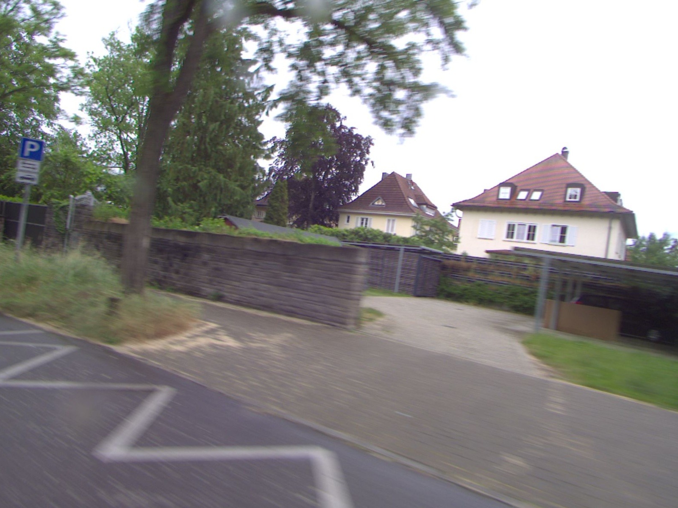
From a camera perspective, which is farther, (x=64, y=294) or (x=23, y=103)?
(x=23, y=103)

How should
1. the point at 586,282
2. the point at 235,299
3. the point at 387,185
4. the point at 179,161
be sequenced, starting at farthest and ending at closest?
the point at 387,185, the point at 179,161, the point at 586,282, the point at 235,299

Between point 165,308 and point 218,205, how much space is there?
2028cm

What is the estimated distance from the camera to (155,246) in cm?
1198

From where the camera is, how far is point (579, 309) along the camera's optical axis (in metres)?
14.6

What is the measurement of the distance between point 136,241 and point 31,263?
142 inches

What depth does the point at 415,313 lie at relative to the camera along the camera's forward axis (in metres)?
14.0

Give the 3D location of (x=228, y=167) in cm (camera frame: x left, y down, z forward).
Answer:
(733, -554, 2783)

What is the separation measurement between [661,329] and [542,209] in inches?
736

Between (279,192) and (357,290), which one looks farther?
(279,192)

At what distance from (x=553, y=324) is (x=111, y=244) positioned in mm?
15272

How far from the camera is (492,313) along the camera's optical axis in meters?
18.7

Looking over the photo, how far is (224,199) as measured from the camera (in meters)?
24.6

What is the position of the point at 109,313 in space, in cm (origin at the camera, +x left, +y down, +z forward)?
(343, 87, 622)

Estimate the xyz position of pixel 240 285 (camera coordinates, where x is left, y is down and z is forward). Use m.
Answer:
(2.43, 0.76, 10.22)

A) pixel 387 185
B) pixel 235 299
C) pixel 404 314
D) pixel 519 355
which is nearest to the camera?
pixel 519 355

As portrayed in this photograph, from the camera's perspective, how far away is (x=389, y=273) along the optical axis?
22.3 m

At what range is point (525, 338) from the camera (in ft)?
36.3

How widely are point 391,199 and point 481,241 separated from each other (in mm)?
13860

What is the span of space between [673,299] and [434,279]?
10.5 meters

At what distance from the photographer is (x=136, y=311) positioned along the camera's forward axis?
256 inches

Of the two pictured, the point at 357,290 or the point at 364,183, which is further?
the point at 364,183

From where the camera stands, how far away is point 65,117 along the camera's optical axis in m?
11.7
